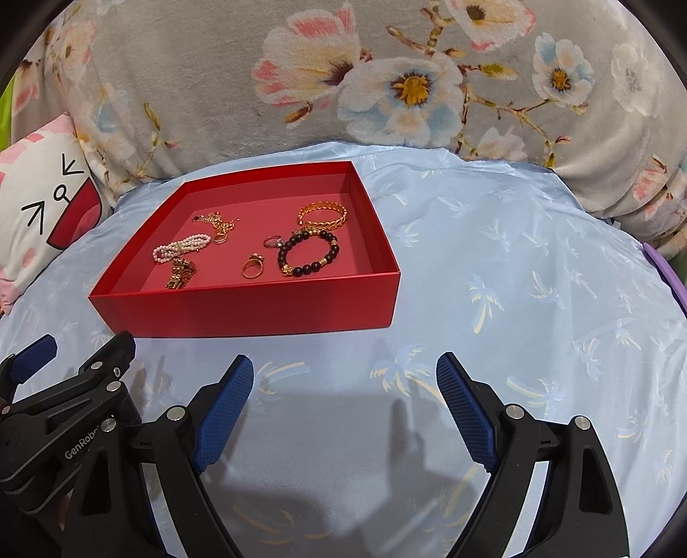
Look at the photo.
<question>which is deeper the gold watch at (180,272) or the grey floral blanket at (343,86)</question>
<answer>grey floral blanket</answer>
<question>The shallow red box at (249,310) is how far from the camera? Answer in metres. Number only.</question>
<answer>0.161</answer>
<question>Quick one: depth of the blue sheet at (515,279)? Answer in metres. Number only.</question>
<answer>0.220</answer>
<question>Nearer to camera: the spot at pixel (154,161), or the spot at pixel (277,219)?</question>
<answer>spot at pixel (277,219)</answer>
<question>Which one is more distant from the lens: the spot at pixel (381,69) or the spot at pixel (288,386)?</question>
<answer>spot at pixel (381,69)</answer>
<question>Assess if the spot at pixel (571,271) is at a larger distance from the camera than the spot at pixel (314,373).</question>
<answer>yep</answer>
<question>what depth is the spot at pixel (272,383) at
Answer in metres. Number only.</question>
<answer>0.152</answer>
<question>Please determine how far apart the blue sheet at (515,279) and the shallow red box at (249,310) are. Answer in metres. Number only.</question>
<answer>0.235</answer>
